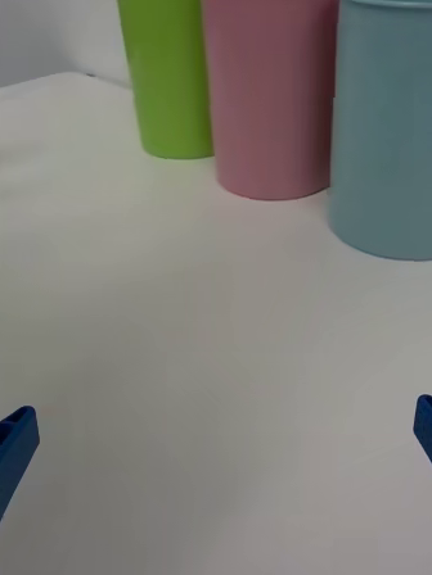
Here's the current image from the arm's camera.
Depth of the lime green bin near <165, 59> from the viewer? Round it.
61 centimeters
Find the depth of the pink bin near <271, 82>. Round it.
50 centimeters
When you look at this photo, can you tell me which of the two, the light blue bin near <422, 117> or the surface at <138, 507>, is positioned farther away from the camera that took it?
The light blue bin near <422, 117>
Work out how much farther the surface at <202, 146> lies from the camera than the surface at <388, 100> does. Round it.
28 centimeters
